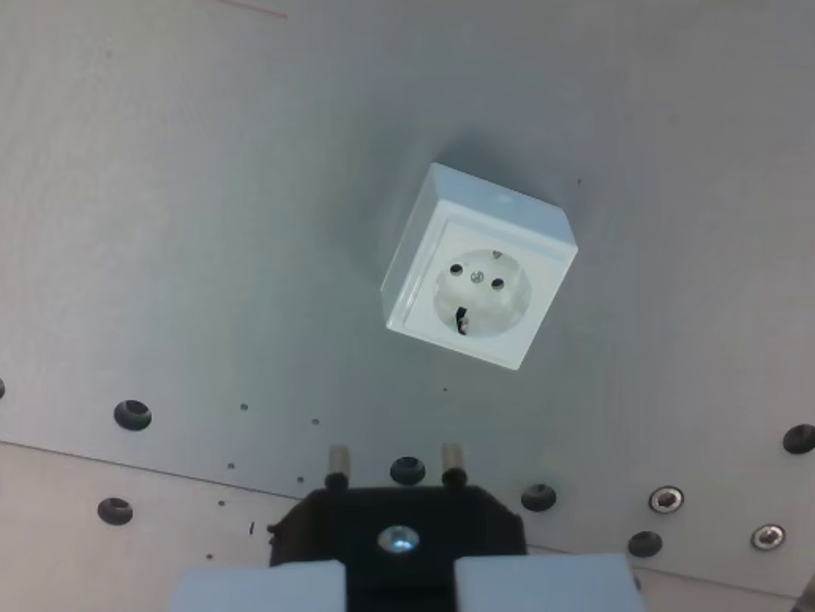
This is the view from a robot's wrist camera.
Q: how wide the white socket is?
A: The white socket: about 6.9 centimeters.
